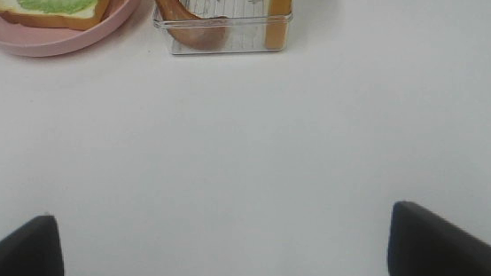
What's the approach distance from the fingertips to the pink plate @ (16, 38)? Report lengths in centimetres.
39.3 cm
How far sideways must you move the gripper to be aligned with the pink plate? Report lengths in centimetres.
Left by 21.3 cm
